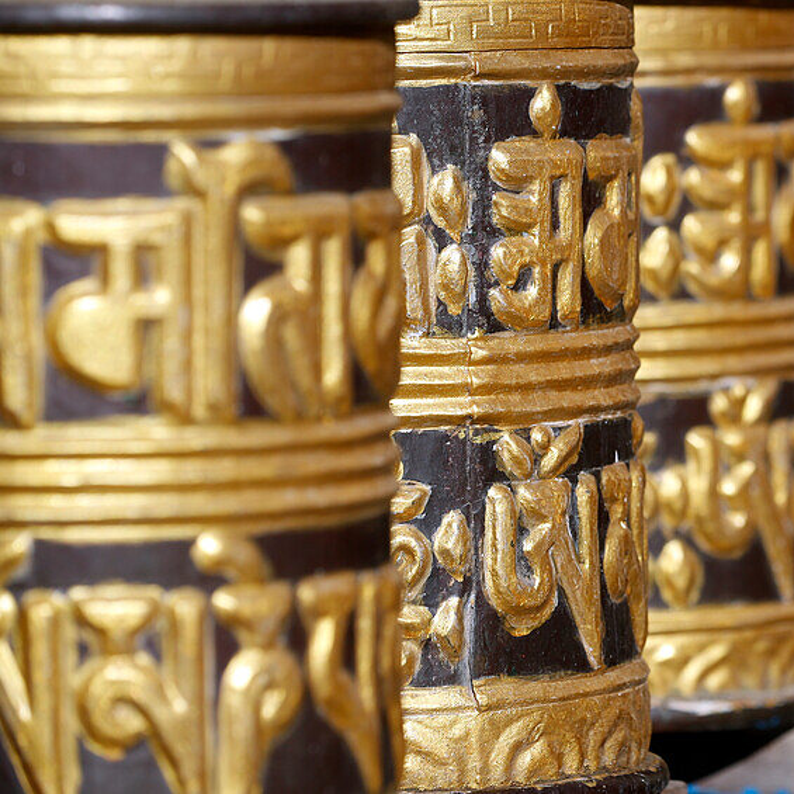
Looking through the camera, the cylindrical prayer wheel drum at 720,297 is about 226.5 centimetres away.
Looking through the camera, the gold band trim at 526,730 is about 202.7 centimetres away.
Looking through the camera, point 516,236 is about 201.2 centimetres away.
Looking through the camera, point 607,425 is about 204.8 centimetres away.
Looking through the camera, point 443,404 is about 201.2 centimetres away.
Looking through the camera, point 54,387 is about 181.1 centimetres away.
